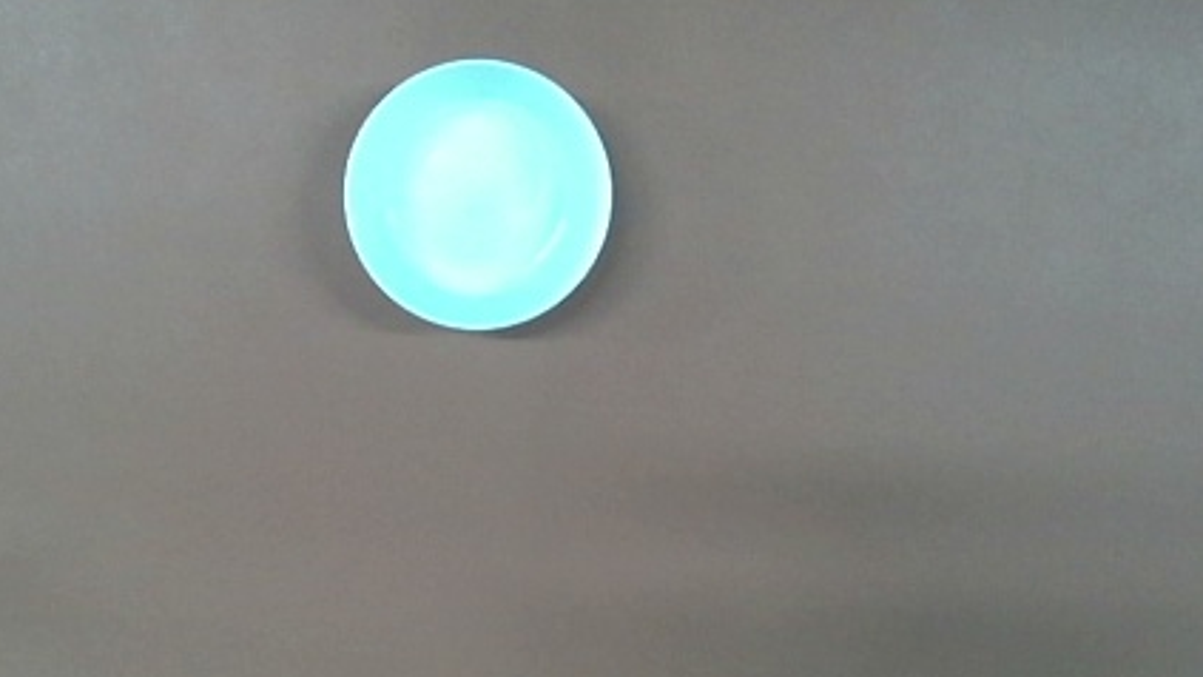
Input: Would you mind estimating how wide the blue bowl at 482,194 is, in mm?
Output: 125 mm wide.
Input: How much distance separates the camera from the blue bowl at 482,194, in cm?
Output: I'd say 53.2 cm.
